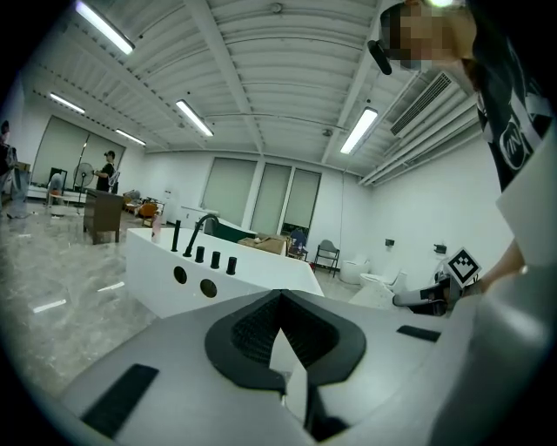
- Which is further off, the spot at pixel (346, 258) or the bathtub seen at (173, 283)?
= spot at pixel (346, 258)
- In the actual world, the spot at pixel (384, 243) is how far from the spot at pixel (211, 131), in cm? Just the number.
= 468
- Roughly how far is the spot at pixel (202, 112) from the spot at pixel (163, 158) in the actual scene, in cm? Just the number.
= 353
